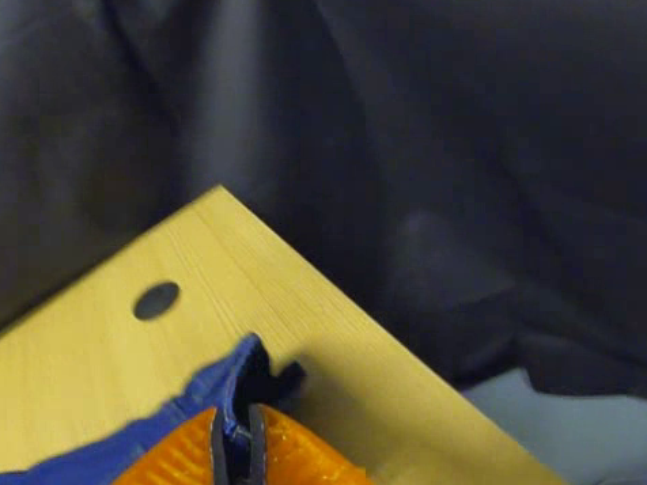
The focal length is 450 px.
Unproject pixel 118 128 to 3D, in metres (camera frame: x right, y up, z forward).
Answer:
(-0.224, 0.145, 0.428)

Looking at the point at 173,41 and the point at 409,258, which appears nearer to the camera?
the point at 173,41

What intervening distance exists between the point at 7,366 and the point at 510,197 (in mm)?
692

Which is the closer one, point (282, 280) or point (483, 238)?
point (282, 280)

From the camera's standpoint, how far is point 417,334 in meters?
0.775

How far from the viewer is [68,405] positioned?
300 millimetres

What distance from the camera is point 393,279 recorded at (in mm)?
776

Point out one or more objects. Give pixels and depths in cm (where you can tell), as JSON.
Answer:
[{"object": "waist", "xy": [242, 370]}, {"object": "table", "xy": [72, 363], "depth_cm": 34.1}, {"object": "grey floor", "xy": [630, 458]}]

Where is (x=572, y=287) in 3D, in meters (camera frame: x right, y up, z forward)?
(0.401, -0.082, 0.607)

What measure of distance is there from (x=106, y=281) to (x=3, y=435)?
8.92 inches

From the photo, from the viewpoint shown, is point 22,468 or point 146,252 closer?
point 22,468

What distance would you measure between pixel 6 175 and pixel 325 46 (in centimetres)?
45.0

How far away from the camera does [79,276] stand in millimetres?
466

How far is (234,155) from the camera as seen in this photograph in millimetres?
536

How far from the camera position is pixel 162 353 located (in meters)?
0.324

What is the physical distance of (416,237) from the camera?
0.744 metres

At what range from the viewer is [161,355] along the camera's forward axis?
1.057 ft

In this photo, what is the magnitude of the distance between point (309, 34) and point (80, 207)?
1.290 ft
